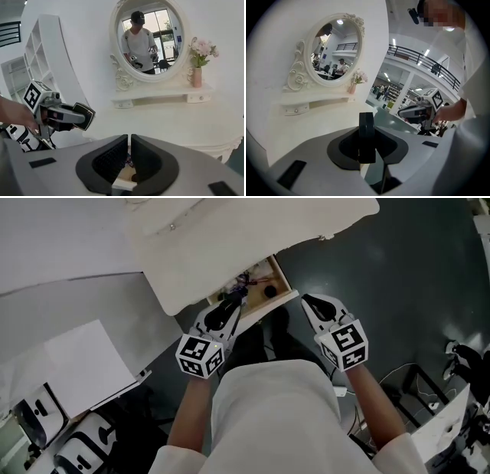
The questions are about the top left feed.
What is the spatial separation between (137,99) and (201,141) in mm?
486

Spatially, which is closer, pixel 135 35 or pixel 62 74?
pixel 135 35

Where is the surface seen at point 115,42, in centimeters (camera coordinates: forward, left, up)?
(53.3, 5.4, 40.2)

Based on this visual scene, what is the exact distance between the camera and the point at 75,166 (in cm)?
4.4

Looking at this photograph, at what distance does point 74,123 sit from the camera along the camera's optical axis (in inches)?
8.11

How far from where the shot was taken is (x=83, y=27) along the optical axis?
0.575 m

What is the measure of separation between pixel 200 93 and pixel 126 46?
59.8cm

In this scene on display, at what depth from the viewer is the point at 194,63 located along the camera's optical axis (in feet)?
1.227

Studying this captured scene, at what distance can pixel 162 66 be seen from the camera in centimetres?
53.2

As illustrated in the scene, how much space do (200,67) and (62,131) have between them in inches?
47.61

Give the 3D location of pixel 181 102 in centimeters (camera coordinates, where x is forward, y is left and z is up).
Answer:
(48.0, -40.1, -3.3)

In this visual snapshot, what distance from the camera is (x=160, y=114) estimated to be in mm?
461

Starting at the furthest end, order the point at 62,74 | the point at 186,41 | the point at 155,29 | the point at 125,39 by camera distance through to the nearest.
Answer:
the point at 62,74
the point at 125,39
the point at 155,29
the point at 186,41

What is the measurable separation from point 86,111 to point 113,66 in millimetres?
530

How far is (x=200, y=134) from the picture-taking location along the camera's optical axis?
25.2 centimetres

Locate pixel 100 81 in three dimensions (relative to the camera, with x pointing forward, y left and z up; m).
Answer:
(0.797, 0.214, 0.156)

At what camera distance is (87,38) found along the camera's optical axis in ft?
2.028

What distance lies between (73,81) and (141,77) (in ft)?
2.419

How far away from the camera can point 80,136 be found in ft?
2.844

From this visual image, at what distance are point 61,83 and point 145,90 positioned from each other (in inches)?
31.51

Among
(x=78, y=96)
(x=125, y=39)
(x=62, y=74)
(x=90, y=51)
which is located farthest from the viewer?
(x=78, y=96)

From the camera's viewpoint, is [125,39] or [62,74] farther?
[62,74]

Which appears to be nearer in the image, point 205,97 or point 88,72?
point 205,97
